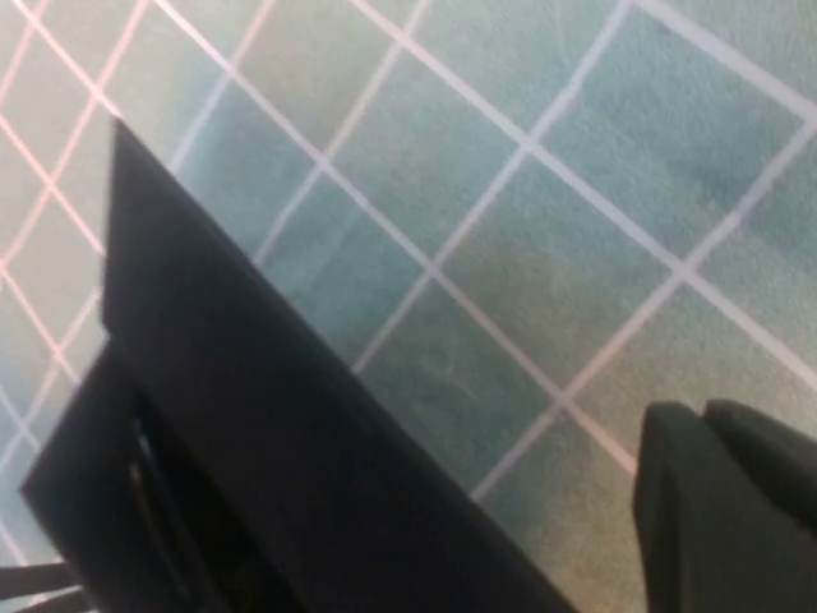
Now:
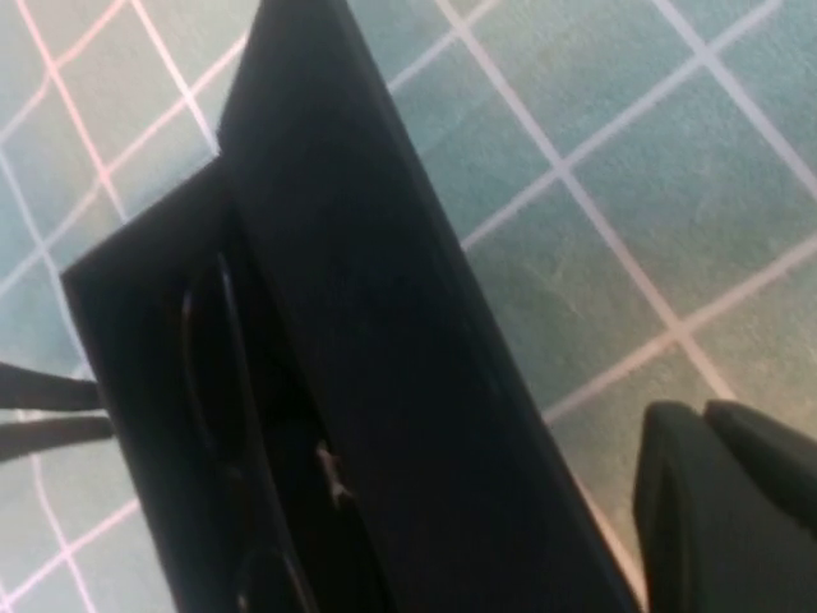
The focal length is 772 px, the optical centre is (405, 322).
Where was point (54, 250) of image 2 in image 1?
[33, 426]
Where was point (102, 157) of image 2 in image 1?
[54, 337]
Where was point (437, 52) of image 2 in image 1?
[308, 187]
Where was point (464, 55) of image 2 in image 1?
[330, 186]
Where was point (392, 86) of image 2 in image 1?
[278, 224]
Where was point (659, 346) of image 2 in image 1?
[550, 417]
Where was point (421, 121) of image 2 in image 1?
[308, 250]
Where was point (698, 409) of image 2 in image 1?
[598, 469]
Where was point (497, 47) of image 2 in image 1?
[356, 173]
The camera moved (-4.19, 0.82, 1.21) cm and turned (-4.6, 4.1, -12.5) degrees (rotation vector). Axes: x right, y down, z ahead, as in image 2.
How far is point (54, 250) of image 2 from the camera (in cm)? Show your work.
In image 1: (33, 426)
Lens distortion: small
Without the rotation = (33, 426) rotated by (4.6, -4.1, 12.5) degrees = (-43, 275)
Disparity in x = -43 − 54 = -97 px
Pixels from centre = -43 − 405 = -448 px
Depth = (focal length × move right − pixels from centre × move ahead) / disparity = (772 × (-4.19) − (-448) × 1.21) / (-97) = (-3234.68 − (-542.08)) / (-97) = -2692.6 / (-97) = 27.8 cm
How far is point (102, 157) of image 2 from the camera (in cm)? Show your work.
In image 1: (54, 337)
Lens distortion: small
Without the rotation = (54, 337) rotated by (4.6, -4.1, 12.5) degrees = (-5, 189)
Disparity in x = -5 − 102 = -107 px
Pixels from centre = -5 − 405 = -410 px
Depth = (focal length × move right − pixels from centre × move ahead) / disparity = (772 × (-4.19) − (-410) × 1.21) / (-107) = (-3234.68 − (-496.1)) / (-107) = -2738.58 / (-107) = 25.6 cm
